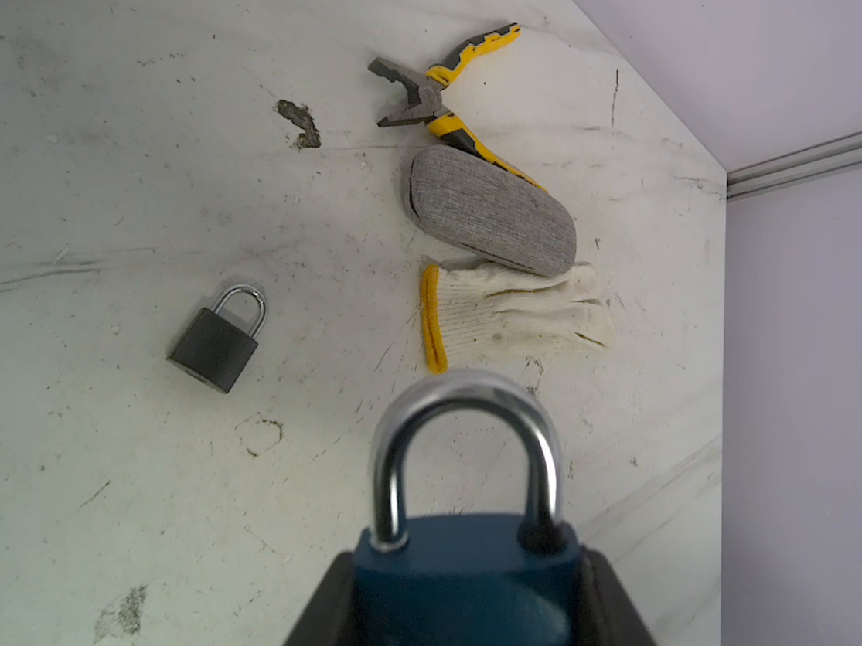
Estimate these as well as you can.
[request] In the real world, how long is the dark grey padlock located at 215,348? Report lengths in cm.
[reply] 5.3 centimetres.
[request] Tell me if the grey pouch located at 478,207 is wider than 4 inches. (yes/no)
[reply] No.
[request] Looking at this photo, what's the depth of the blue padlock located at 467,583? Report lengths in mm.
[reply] 81 millimetres.
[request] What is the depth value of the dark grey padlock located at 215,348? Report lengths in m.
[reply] 0.257 metres.
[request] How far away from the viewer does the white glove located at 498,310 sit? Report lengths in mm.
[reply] 384 millimetres.
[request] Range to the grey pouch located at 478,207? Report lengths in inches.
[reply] 14.0 inches.
